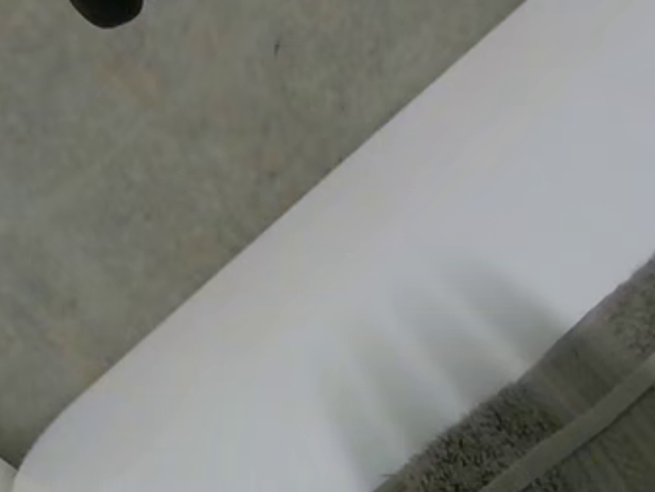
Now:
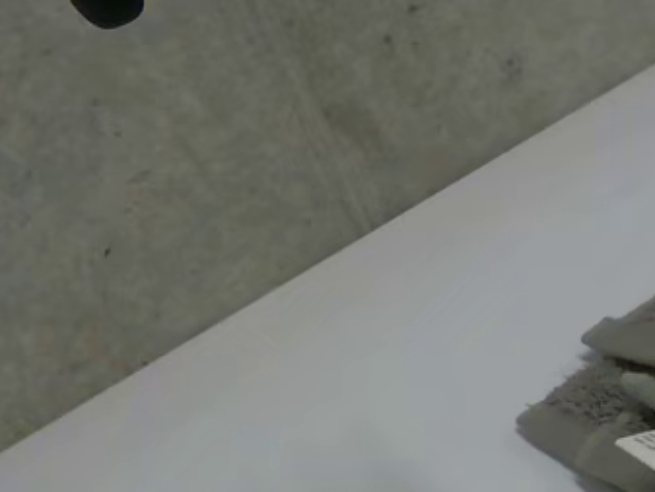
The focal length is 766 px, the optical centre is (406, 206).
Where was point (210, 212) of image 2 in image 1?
out of view
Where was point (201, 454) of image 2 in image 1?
[457, 232]
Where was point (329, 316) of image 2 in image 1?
[547, 67]
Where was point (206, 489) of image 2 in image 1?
[484, 265]
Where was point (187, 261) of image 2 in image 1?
[362, 42]
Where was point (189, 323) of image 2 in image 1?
[377, 110]
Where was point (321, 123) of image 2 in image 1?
out of view
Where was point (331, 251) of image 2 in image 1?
[514, 5]
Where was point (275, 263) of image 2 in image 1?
[455, 29]
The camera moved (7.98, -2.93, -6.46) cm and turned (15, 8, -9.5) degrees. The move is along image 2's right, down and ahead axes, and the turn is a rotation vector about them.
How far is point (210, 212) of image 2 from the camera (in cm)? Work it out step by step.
In image 1: out of view, so can't triangulate
Depth: about 65.7 cm
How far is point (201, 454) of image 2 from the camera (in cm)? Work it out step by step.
In image 1: (457, 232)
Lens distortion: small
With the camera's turn undone = (457, 232) rotated by (-15, -8, 9.5) degrees = (327, 438)
Shift in x = 327 - 201 = 126 px
Pixels from centre = 327 - 406 = -79 px
Depth = (focal length * move right - pixels from centre * move ahead) / shift = (766 * 7.98 - (-79) * (-6.46)) / 126 = (6112.68 - 510.34) / 126 = 5602.34 / 126 = 44.5 cm
